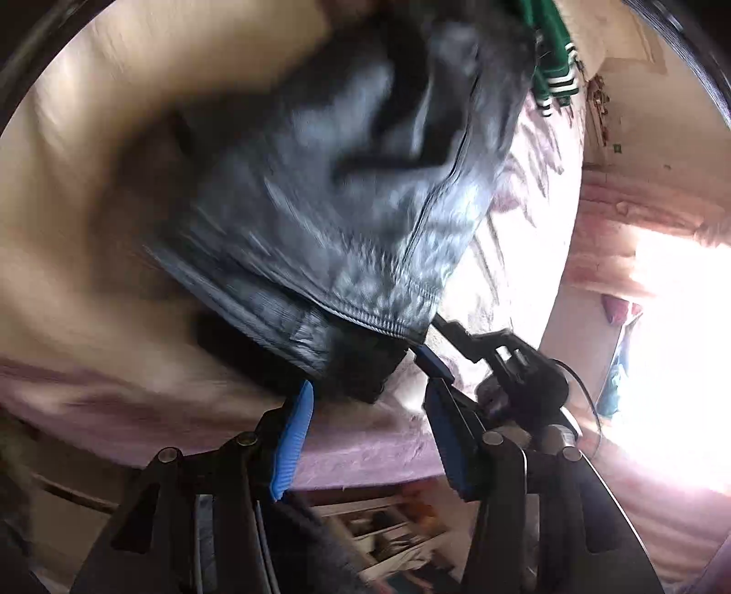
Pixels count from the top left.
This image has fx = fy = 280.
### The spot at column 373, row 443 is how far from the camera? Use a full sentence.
From where the picture was taken, the spot at column 373, row 443 is about 25 cm away.

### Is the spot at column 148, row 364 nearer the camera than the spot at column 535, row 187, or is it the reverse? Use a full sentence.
Between the spot at column 148, row 364 and the spot at column 535, row 187, the one more in the foreground is the spot at column 148, row 364.

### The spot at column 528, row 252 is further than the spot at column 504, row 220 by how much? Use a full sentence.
How much farther the spot at column 528, row 252 is than the spot at column 504, row 220 from the camera: 6 cm.

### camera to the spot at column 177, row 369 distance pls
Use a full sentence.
Seen from the camera, the spot at column 177, row 369 lies at a depth of 12 cm.

